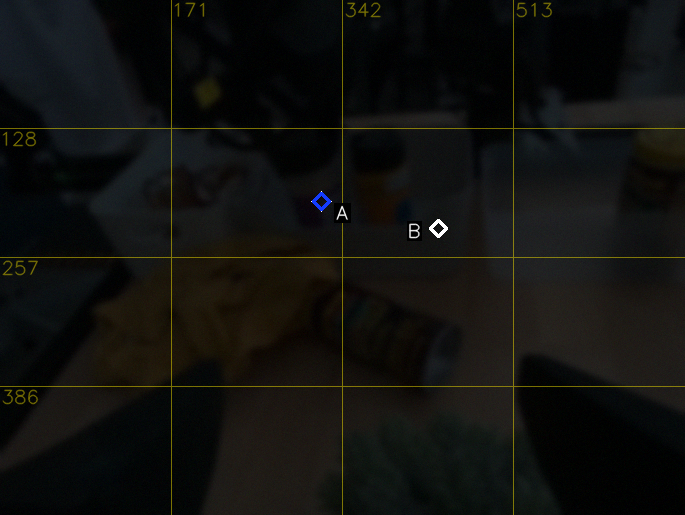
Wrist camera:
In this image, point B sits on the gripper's right.
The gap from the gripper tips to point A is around thirty-six centimetres.
